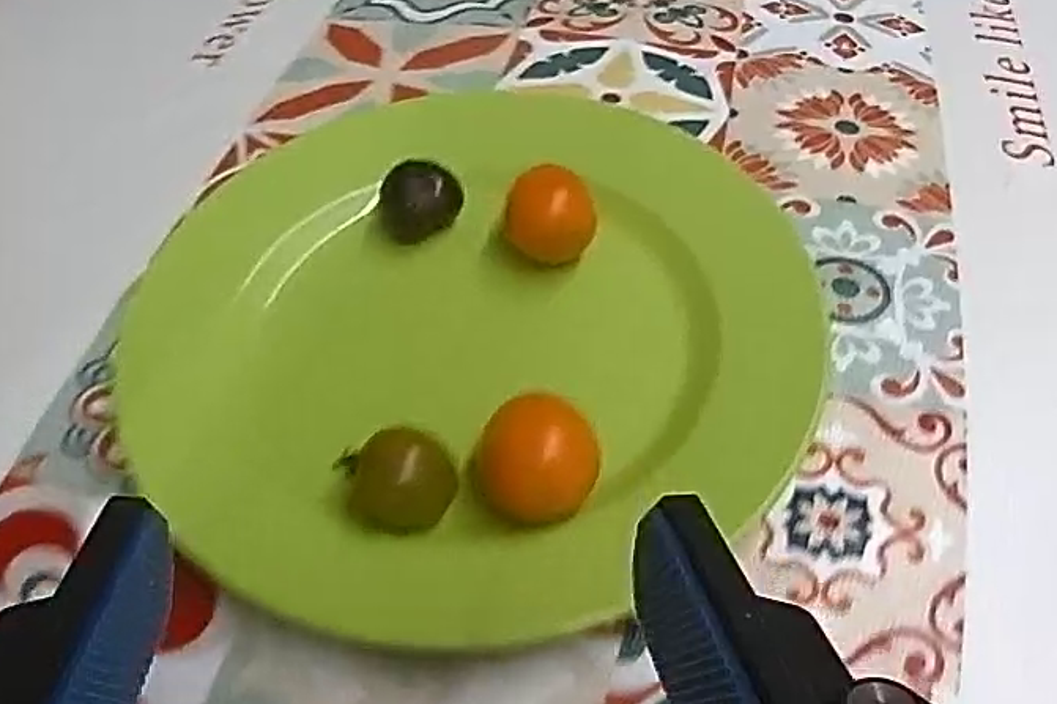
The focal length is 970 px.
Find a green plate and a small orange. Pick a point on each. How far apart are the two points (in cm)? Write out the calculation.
Green plate: at (279, 333), depth ~ 31.6 cm
Small orange: at (533, 452), depth ~ 24.2 cm
Gap across the image ~ 7.7 cm
Depth gap = 31.6 - 24.2 = 7.4 cm
Total distance = sqrt(gap across the image**2 + depth gap**2) = sqrt(7.7**2 + 7.4**2) = 10.7 cm
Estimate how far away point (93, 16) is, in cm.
51.4
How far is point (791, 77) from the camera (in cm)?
38.8
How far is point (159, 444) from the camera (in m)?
0.273
